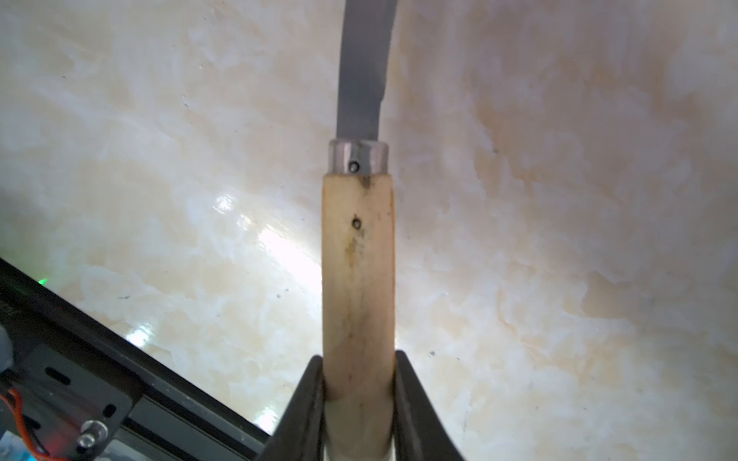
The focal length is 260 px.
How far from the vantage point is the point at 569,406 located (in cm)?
18.0

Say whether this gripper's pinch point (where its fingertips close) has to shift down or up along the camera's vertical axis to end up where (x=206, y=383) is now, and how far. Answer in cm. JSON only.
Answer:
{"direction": "down", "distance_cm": 4.6}

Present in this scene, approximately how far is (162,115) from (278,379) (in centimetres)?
16.0

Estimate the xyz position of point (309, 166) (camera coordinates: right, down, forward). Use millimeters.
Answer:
(-29, -29, 143)

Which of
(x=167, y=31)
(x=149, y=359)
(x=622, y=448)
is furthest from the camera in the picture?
(x=622, y=448)

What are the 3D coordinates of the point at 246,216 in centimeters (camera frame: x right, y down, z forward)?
(-6.5, -0.4, 14.7)

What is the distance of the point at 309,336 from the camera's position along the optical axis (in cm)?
16.4

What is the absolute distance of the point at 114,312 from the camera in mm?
156

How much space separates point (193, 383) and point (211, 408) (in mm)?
22

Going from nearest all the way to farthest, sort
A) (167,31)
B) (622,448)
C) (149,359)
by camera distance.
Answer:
(167,31), (149,359), (622,448)

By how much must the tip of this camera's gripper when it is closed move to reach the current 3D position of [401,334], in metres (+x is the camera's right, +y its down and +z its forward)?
(0.025, 0.015, 0.071)

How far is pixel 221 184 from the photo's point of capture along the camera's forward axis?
0.467 feet

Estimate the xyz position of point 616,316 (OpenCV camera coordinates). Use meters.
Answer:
(0.166, 0.057, 0.168)

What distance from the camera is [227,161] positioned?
0.140 meters

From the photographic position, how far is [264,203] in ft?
0.478

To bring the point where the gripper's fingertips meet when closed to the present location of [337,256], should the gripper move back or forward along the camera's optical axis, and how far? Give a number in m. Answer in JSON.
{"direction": "back", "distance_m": 0.027}

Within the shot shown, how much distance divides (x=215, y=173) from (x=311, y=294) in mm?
84

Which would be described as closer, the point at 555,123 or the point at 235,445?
the point at 555,123

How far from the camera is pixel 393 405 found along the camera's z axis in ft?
0.235

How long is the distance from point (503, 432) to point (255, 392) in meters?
0.175

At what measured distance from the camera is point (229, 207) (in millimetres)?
145

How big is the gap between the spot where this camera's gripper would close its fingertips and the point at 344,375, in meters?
0.030

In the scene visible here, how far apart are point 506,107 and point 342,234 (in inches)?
5.01

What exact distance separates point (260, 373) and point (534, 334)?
0.180 m

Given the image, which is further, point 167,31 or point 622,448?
point 622,448

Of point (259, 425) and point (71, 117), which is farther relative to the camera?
point (259, 425)

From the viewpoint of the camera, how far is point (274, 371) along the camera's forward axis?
6.61 inches
